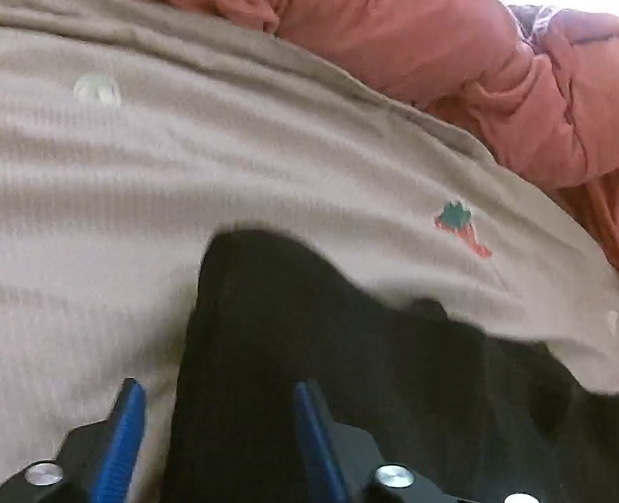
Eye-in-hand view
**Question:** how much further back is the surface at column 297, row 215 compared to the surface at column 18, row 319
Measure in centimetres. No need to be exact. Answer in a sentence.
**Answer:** It's 12 cm deeper.

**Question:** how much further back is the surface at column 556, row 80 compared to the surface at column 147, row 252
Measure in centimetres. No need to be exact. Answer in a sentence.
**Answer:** It's 25 cm deeper.

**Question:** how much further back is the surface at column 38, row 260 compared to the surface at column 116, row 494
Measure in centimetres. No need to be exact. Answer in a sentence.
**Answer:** It's 9 cm deeper.

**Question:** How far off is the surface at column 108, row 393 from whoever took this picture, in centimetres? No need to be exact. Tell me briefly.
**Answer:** 14 cm or so.

